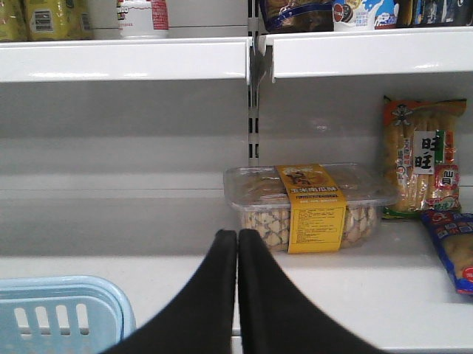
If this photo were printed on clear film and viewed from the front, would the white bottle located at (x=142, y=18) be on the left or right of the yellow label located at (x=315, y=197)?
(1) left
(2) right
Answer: (1) left
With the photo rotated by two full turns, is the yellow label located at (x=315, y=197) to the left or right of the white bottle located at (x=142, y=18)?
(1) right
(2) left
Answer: (1) right
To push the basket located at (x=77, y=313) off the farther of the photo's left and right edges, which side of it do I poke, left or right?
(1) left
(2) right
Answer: (1) left
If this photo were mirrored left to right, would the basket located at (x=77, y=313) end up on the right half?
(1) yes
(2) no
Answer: (1) yes
